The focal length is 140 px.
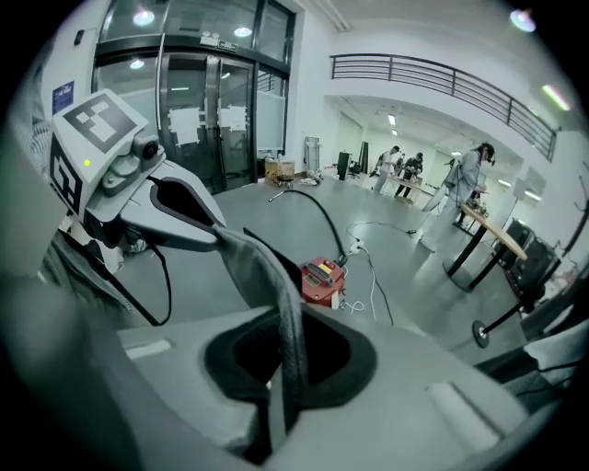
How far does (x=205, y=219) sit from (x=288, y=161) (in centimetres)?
306.8

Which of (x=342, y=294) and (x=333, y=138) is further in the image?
(x=333, y=138)

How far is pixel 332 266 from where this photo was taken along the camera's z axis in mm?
636

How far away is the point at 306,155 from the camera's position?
132.55 inches

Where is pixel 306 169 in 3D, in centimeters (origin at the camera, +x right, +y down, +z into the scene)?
(33.2, -179.2, 363.4)

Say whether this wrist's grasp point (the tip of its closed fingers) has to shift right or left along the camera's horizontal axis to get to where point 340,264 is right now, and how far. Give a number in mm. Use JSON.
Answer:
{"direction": "right", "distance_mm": 315}

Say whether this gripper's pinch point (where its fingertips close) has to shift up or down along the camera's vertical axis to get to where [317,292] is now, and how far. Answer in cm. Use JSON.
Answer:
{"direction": "down", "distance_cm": 17.3}

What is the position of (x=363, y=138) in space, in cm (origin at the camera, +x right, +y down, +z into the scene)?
(376.8, -532.4, 635.9)

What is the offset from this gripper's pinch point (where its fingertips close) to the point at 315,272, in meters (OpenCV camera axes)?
(0.092, 0.107, 0.459)

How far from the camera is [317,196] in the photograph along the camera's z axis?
253.8cm

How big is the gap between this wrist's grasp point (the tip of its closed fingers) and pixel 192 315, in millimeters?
1031

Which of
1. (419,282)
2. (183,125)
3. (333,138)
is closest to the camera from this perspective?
(419,282)

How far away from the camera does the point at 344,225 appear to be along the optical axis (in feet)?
5.788

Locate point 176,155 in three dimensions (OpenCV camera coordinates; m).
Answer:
(-1.785, -1.199, 1.546)

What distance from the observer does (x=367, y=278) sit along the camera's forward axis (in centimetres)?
109.8

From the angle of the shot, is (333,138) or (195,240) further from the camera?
(333,138)

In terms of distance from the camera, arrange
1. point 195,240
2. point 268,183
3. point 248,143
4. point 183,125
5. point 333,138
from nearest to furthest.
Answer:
point 195,240, point 183,125, point 248,143, point 268,183, point 333,138

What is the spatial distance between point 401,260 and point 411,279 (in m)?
0.254

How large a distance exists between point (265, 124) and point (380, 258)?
3252 millimetres

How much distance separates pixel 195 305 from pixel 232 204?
1588mm

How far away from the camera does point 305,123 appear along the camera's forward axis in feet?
9.551

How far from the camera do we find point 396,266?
1.226 meters

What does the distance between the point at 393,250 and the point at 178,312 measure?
2097 mm

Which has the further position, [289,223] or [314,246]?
[289,223]

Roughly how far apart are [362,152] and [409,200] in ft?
16.011

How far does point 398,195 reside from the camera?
3485 mm

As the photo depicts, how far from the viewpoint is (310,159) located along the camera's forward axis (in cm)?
345.8
